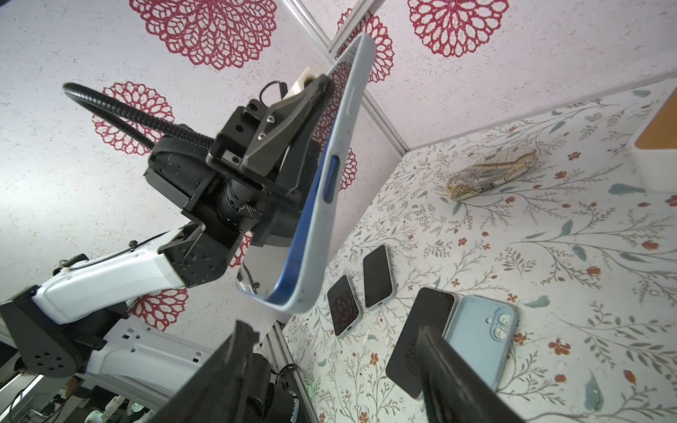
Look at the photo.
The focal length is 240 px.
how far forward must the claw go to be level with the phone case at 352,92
2.6 inches
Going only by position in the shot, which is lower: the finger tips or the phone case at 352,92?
the finger tips
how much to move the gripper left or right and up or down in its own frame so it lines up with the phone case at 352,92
right by 0.4 inches, up by 3.2 inches
